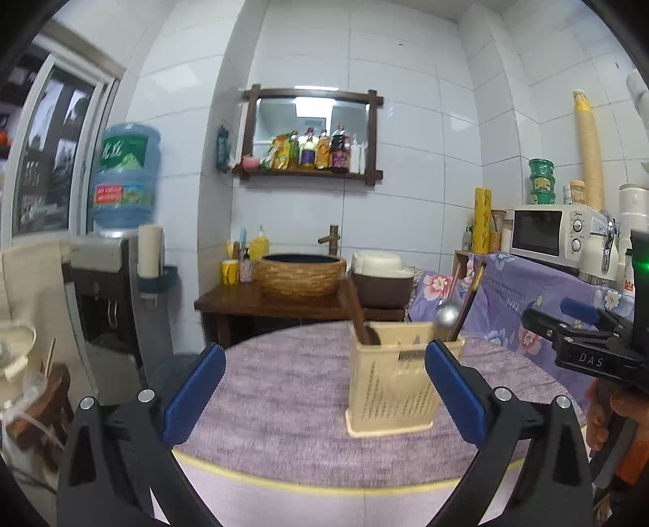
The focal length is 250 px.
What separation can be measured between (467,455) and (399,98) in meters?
1.596

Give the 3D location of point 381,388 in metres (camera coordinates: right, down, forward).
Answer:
(0.069, 0.142, 0.277)

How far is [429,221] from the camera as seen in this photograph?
130.3 cm

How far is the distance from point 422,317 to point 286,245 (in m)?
0.761

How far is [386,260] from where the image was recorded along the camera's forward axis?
83.5cm

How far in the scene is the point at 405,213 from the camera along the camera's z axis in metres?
1.288

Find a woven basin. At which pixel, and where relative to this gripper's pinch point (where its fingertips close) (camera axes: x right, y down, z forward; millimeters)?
[300, 276], offset (-86, -21, 741)

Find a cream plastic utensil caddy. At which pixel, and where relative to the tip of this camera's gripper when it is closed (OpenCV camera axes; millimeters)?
(390,385), offset (79, 104, 146)

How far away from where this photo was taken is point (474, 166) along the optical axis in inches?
49.39

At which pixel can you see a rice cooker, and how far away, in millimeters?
(381,280), 829 millimeters

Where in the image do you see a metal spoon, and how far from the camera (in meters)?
(446, 314), 0.316 meters

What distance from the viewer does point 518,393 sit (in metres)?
0.333

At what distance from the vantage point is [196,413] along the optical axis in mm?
73

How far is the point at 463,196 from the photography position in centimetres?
128.7

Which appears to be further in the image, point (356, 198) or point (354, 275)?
point (356, 198)

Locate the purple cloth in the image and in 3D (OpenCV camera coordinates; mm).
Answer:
(284, 405), at (-66, 215, 356)

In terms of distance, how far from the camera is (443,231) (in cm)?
131.8

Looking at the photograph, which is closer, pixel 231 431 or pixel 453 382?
pixel 453 382

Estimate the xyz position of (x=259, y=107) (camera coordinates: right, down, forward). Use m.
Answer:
(-0.367, -0.924, 1.138)

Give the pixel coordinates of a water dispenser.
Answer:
(118, 284)

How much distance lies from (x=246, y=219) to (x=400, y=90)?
46.81 inches

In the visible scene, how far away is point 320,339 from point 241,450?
0.376 metres

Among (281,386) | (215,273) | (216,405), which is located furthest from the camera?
(215,273)
